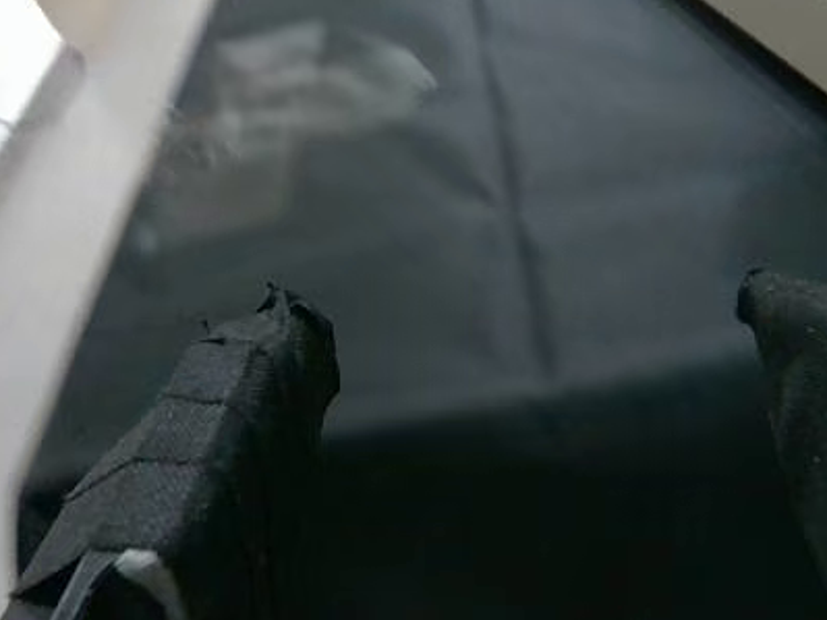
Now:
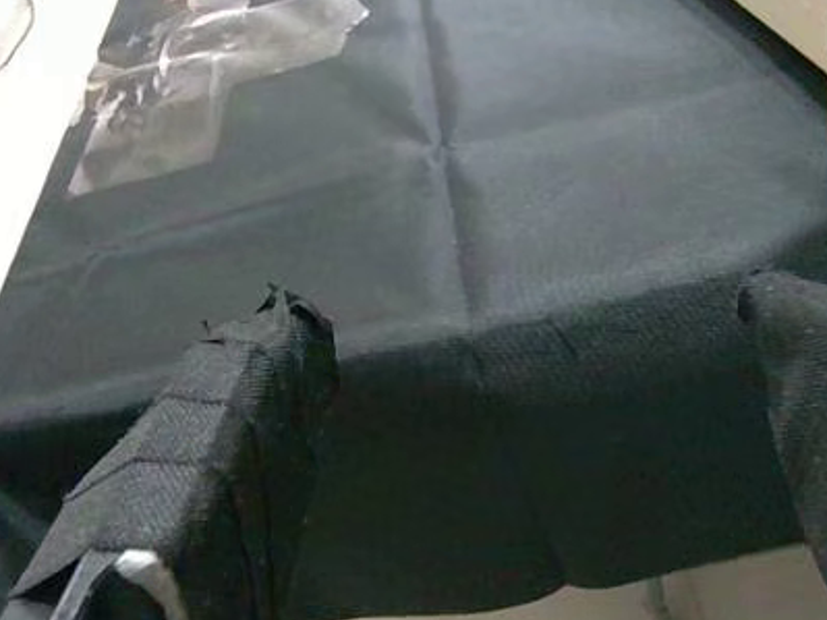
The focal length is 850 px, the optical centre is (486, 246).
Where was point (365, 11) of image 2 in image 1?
[430, 76]
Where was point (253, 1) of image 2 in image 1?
[320, 64]
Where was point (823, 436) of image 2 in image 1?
on the gripper
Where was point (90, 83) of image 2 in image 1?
[163, 143]
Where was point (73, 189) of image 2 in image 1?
[145, 245]
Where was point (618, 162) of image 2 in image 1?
[690, 232]
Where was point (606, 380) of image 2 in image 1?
[681, 451]
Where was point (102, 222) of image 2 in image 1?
[172, 277]
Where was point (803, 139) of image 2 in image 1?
out of view
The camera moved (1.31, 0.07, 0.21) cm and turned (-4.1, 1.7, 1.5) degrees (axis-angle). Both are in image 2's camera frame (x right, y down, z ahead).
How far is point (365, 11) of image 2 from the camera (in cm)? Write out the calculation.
Same point in image 1: (430, 76)
Lens distortion: small
Without the rotation = (430, 76) rotated by (4.1, -1.7, -1.5) degrees = (398, 13)
Parallax in x = 398 − 365 = 33 px
Pixels from centre = 398 − 486 = -88 px
Depth = (focal length × move right − pixels from centre × move ahead) / parallax = (850 × 1.31 − (-88) × 0.21) / 33 = (1113.5 − (-18.48)) / 33 = 1131.98 / 33 = 34.3 cm
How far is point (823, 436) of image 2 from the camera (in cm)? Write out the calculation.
Same point in image 1: it moves with the camera, so can't triangulate
Depth ≈ 8.6 cm
